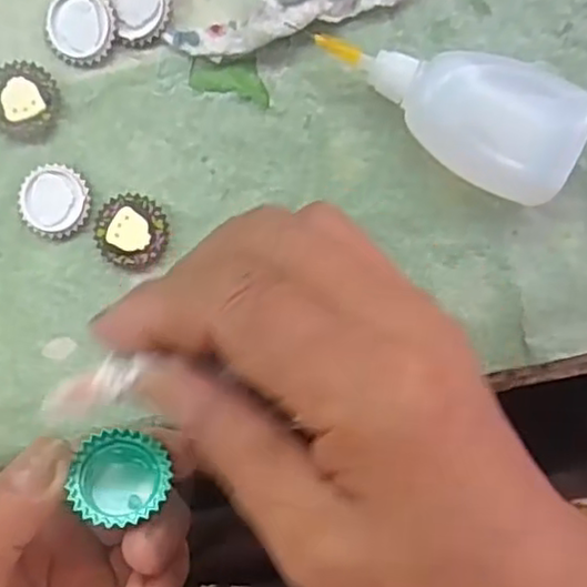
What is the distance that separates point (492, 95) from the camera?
0.269 meters

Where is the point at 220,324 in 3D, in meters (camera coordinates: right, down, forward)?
(-0.017, 0.007, 0.174)

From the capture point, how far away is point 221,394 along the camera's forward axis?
0.622 feet

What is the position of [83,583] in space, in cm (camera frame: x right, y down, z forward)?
(-7.6, 10.5, 26.3)

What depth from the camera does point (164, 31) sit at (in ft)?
0.955

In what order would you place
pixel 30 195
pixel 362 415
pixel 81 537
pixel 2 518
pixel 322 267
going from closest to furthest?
1. pixel 362 415
2. pixel 322 267
3. pixel 2 518
4. pixel 81 537
5. pixel 30 195

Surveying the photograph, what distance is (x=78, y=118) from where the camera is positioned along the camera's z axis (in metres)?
0.293

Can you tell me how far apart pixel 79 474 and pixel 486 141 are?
7.10 inches

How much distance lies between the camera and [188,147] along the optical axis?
29.5cm

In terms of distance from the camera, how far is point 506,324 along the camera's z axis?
0.293 meters

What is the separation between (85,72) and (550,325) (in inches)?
8.04

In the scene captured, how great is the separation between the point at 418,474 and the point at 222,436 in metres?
0.051

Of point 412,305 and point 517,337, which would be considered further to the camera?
point 517,337

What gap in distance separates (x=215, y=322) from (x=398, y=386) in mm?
45

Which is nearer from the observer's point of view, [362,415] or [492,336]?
[362,415]

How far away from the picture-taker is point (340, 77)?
295mm

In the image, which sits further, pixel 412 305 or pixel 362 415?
pixel 412 305

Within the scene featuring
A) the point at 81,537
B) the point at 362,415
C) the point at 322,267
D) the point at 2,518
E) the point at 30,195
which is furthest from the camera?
the point at 30,195

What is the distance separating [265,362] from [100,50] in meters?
0.175

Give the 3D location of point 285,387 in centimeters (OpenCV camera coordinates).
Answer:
(-0.2, 2.1, 16.9)

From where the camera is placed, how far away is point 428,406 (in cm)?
16.3

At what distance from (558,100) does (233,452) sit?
17.3cm

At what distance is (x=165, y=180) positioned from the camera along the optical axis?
0.295 metres
